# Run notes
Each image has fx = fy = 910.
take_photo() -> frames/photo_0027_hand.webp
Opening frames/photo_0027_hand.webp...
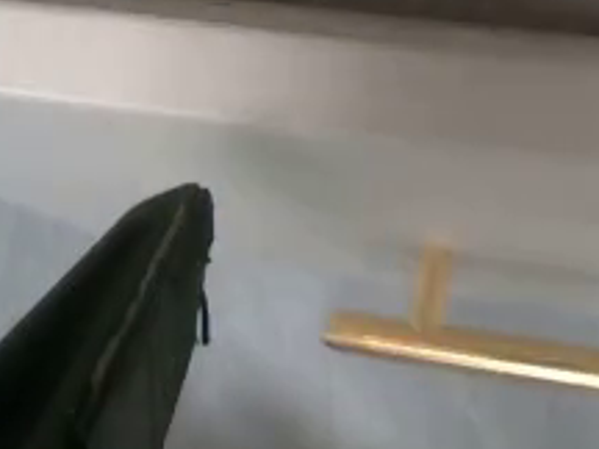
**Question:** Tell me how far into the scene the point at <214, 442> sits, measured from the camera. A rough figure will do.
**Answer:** approx. 0.73 m

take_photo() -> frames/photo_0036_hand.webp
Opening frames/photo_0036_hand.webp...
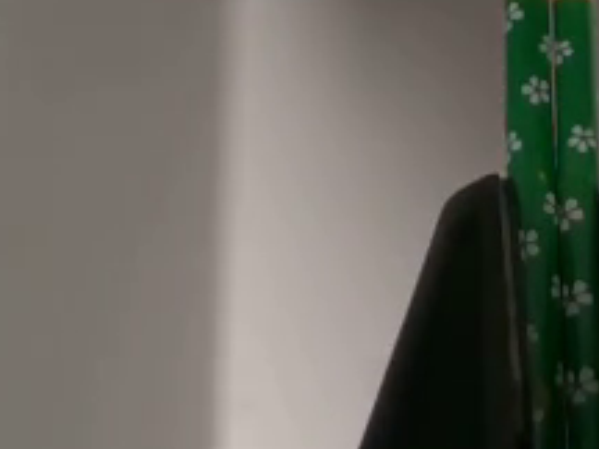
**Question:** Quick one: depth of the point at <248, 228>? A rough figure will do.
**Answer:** approx. 0.27 m

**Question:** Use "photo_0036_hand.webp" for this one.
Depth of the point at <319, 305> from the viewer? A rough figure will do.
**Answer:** approx. 0.27 m

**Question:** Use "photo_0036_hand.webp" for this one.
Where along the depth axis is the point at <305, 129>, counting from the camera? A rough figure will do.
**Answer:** approx. 0.27 m

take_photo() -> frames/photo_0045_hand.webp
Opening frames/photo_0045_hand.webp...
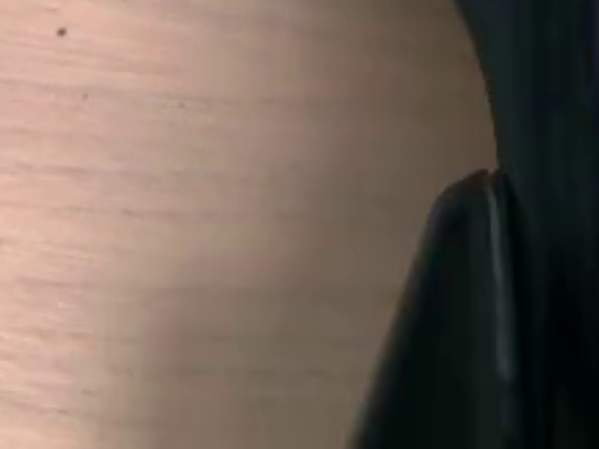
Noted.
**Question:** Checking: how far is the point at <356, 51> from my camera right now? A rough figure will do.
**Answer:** approx. 0.17 m

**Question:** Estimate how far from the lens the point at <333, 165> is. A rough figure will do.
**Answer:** approx. 0.16 m

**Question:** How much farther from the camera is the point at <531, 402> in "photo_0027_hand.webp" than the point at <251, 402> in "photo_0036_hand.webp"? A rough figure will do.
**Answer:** 0.38 m

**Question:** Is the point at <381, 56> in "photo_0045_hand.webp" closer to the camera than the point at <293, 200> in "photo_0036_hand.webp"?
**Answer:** yes

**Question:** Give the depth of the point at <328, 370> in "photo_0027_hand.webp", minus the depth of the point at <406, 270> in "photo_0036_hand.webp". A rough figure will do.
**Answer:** 0.45 m

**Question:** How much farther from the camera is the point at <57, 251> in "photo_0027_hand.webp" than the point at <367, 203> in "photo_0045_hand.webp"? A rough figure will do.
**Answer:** 0.64 m

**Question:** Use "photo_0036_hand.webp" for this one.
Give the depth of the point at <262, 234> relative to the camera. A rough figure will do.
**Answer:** approx. 0.27 m

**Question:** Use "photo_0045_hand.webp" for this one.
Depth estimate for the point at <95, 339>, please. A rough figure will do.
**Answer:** approx. 0.16 m

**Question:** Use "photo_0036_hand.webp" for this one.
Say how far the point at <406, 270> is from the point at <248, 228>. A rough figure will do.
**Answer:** approx. 0.05 m

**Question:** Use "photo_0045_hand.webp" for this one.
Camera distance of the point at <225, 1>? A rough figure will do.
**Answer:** approx. 0.18 m

